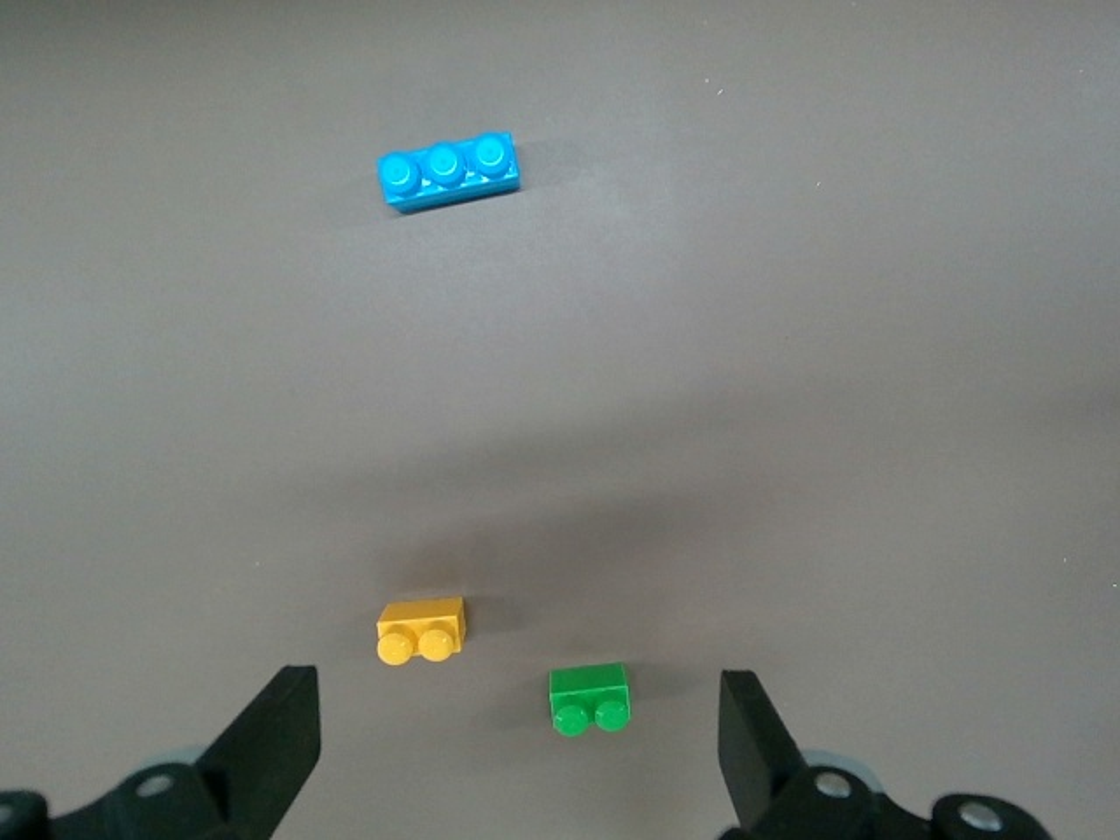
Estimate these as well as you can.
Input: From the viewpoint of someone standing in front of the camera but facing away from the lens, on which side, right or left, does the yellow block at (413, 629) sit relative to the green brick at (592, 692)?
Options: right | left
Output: left
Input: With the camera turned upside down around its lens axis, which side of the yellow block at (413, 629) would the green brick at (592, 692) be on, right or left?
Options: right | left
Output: left
